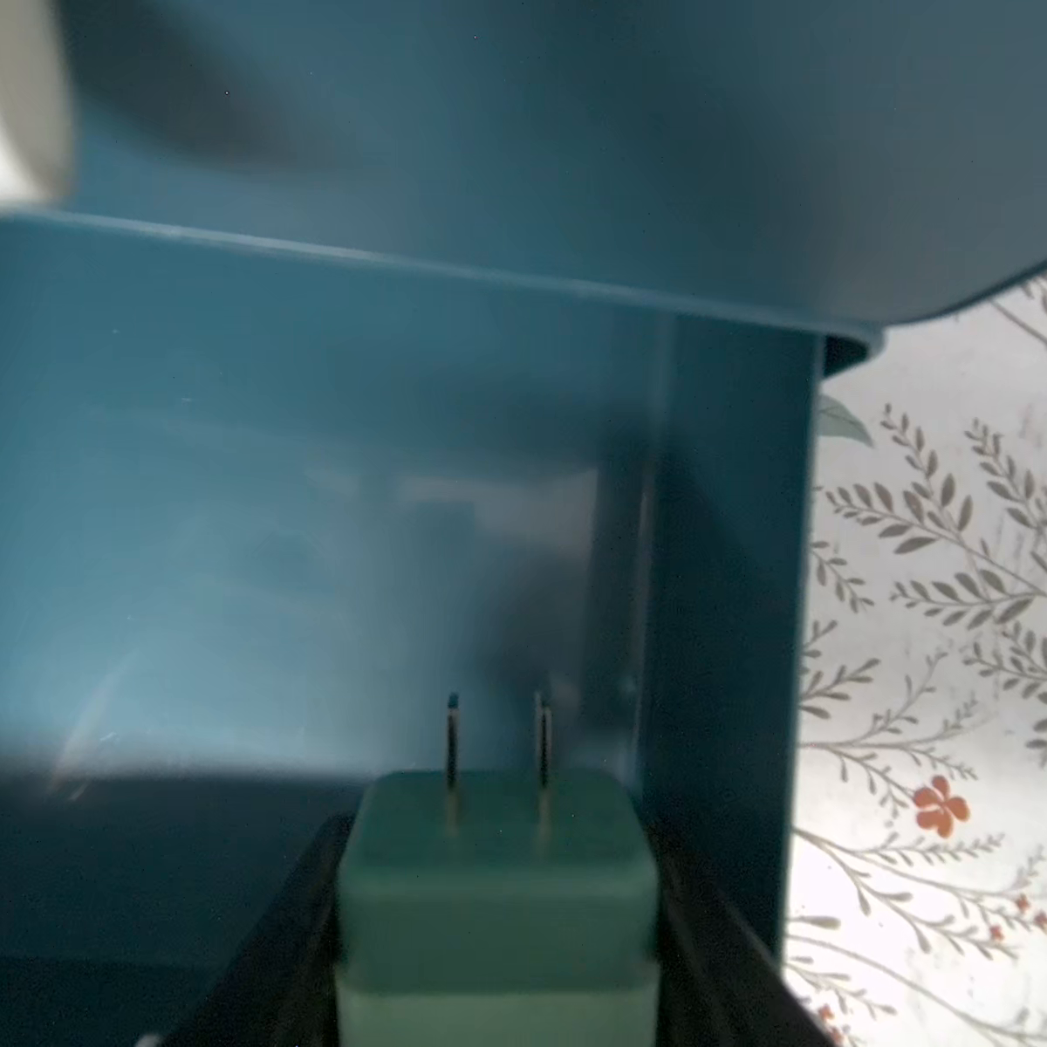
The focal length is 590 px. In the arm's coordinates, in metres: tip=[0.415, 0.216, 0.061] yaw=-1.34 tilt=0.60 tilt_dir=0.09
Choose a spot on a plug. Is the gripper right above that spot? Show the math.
Plug: pixel (496, 906)
Spot straight below the gripper: (512, 850)
Error right in the picture ≈ -0.005 m
Error up in the picture ≈ 0.006 m, ignoring height (the point only appears below the landing spot because of the viewpoint)
Picture right, in the arm's axes = (cos(yaw), sin(yaw)) = (cos(-1.34), sin(-1.34)) = (0.229, -0.973)
Picture up, in the arm's axes = (-sin(yaw), cos(yaw)) = (0.973, 0.229)
Move = error right × picture right + error up × picture up = -0.005 × (0.229, -0.973) + 0.006 × (0.973, 0.229) = (0.005, 0.006) m
Goal = tip + move = (0.415, 0.216) + (0.005, 0.006) = (0.420, 0.222) m
Length of the move = √(0.005² + 0.006²) = 0.008 m
Lined up (within 0.02 m)? 0.008 < 0.02, so yes
